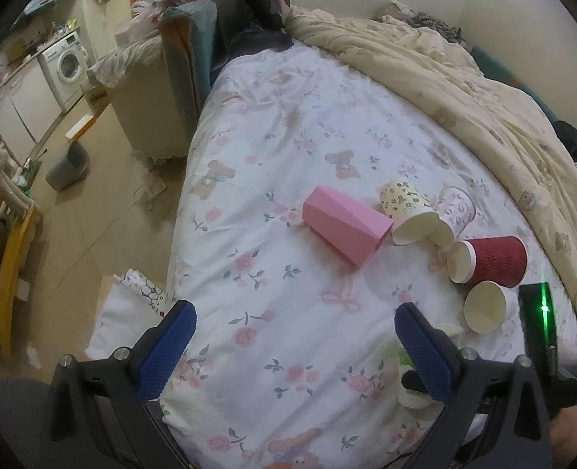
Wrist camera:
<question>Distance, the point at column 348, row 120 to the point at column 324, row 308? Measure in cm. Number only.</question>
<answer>35.5</answer>
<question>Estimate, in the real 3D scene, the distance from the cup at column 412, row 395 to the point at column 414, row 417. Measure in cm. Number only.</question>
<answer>5.8</answer>
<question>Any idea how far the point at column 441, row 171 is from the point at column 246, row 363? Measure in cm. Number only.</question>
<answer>46.1</answer>
